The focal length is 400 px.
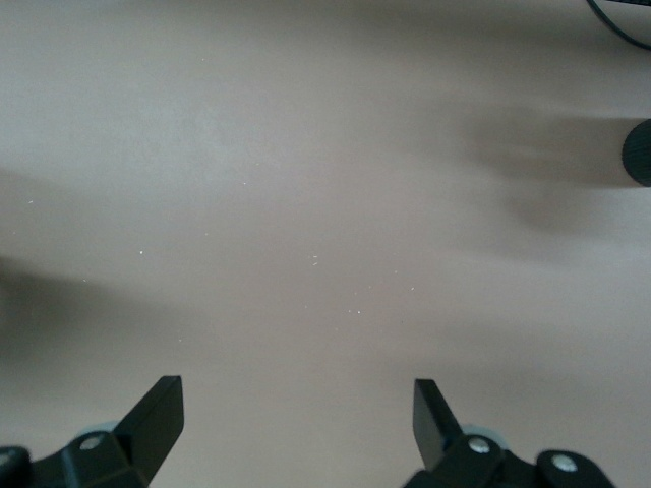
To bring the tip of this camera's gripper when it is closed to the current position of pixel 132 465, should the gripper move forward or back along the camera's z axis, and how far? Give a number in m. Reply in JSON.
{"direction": "back", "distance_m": 0.051}

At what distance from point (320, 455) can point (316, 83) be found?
1.835 feet

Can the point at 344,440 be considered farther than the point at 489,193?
Yes

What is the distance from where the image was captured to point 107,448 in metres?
0.105

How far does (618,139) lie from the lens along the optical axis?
0.545 m

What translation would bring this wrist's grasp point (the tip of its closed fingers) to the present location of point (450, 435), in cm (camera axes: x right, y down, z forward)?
(4.6, -0.4, -5.0)

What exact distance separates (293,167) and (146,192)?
224 millimetres

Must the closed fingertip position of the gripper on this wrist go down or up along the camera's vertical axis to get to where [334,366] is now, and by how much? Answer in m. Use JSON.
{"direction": "down", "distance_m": 0.123}

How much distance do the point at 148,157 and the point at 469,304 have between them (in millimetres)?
522

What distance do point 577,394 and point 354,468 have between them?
35.2 centimetres

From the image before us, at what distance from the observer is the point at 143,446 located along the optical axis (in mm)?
118

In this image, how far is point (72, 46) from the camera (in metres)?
0.575

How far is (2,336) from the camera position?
0.618 meters

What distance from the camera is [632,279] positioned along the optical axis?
1.835 ft

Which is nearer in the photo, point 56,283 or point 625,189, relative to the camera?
point 625,189

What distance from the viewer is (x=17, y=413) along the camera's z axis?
2.058 feet

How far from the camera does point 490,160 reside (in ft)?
1.826

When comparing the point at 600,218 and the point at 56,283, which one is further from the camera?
the point at 56,283

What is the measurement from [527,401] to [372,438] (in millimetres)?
238

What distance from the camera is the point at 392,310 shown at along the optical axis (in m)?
0.581

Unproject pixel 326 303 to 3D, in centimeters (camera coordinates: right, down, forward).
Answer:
(-0.3, 8.6, 58.6)

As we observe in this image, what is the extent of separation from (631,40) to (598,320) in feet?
1.281

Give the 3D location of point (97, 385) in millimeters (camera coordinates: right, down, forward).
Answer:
(-365, 222, 616)

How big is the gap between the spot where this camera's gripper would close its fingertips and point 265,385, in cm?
47.2

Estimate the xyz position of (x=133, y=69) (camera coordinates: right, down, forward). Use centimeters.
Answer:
(-28.5, -25.9, 57.3)
